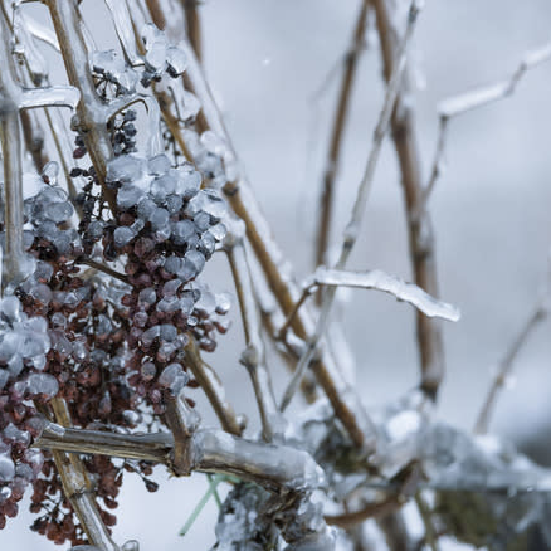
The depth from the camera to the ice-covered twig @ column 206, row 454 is seventy-two centimetres.
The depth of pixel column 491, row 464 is one hundred three centimetres.
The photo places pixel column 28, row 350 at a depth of sixty centimetres.
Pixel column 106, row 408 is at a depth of seventy-four centimetres.
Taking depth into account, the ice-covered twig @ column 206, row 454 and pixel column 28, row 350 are sixteen centimetres apart.
